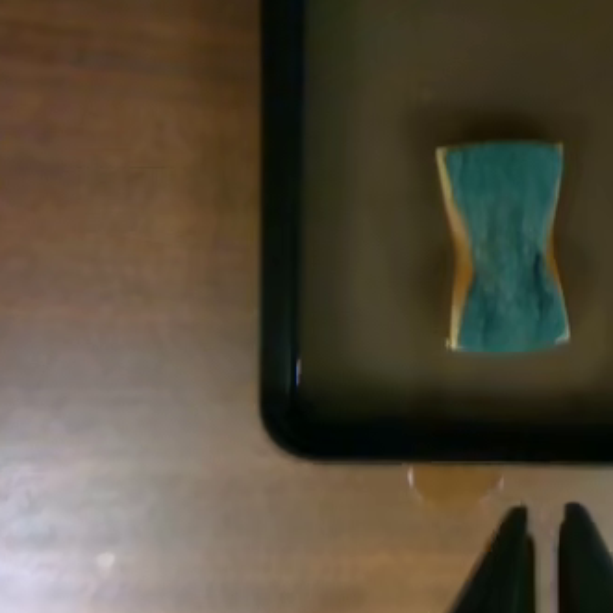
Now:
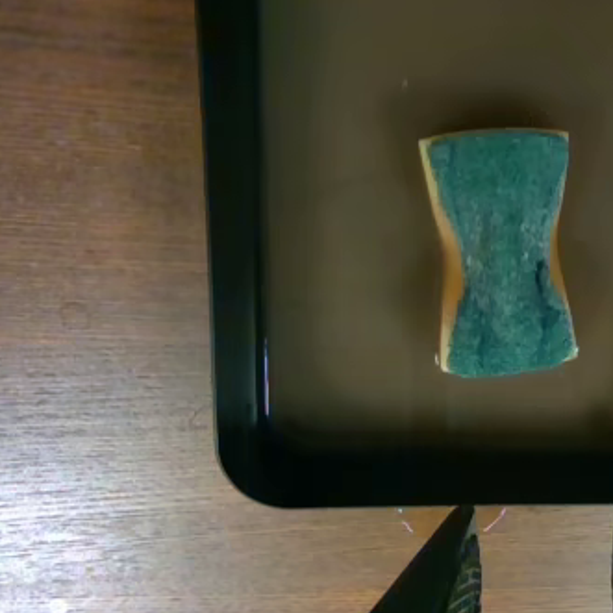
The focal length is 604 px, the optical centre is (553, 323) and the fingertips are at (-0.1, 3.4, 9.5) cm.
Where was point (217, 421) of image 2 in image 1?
[260, 388]
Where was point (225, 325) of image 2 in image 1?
[270, 304]
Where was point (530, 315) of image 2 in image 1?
[529, 300]
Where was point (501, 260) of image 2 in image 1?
[504, 252]
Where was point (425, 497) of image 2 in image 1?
[433, 460]
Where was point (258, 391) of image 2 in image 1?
[291, 364]
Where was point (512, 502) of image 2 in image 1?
[509, 468]
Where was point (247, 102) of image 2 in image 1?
[292, 116]
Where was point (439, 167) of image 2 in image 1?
[453, 173]
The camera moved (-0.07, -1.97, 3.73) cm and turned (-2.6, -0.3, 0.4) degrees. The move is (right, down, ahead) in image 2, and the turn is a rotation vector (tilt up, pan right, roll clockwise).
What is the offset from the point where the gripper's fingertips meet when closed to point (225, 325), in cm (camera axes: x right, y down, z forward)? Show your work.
Same point in image 1: (270, 304)
Lens distortion: small
Corrected for the turn = (270, 304) rotated by (2.6, 0.3, -0.4) degrees = (273, 279)
Shift in x = 273 - 225 = 48 px
Pixels from centre = 273 - 553 = -280 px
Depth = (focal length × move right - pixels from centre × move ahead) / shift = (604 × (-0.07) - (-280) × 3.73) / 48 = (-42.28 - (-1044.4)) / 48 = 1002.12 / 48 = 20.9 cm
Right of the camera = (x - centre x) × depth / focal length = (225 - 553) × 20.9 / 604 = -11.3 cm
Down from the camera = (y - centre y) × depth / focal length = (325 - 323) × 20.9 / 604 = 0.1 cm
From the fingertips = (right, down, depth) - fingertips = (-11.3, 0.1, 20.9) - (-0.1, 3.4, 9.5) = (-11.2, -3.3, 11.4) cm
Would closing now pinch that exact spot? no
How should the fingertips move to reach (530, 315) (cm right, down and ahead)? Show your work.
Same point in image 1: (529, 300)
Lens distortion: small
Corrected for the turn = (529, 300) rotated by (2.6, 0.3, -0.4) degrees = (532, 273)
Shift in y = 273 - 315 = -42 px
Pixels from centre = 273 - 323 = -50 px
Depth = (focal length × move down - pixels from centre × move ahead) / shift = (604 × (-1.97) - (-50) × 3.73) / (-42) = (-1189.88 - (-186.5)) / (-42) = -1003.38 / (-42) = 23.9 cm
Right of the camera = (x - centre x) × depth / focal length = (530 - 553) × 23.9 / 604 = -0.9 cm
Down from the camera = (y - centre y) × depth / focal length = (315 - 323) × 23.9 / 604 = -0.3 cm
From the fingertips = (right, down, depth) - fingertips = (-0.9, -0.3, 23.9) - (-0.1, 3.4, 9.5) = (-0.8, -3.7, 14.4) cm
Would closing now pinch that exact spot? no
